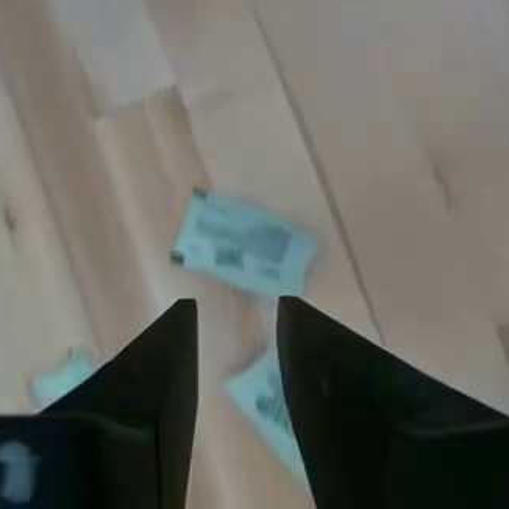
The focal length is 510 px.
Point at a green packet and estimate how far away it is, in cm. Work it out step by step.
Position in the image: (239, 244)
Endpoints: (184, 223), (307, 269)
Span in pixels = √((307 - 184)² + (269 - 223)²) = 131 px
True span ≈ 5.7 cm
Depth = focal length × true span / span in pixels = 510 × 5.7 / 131 = 22.2 cm
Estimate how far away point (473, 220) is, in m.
0.201
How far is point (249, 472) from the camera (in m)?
0.223
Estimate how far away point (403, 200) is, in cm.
20.7
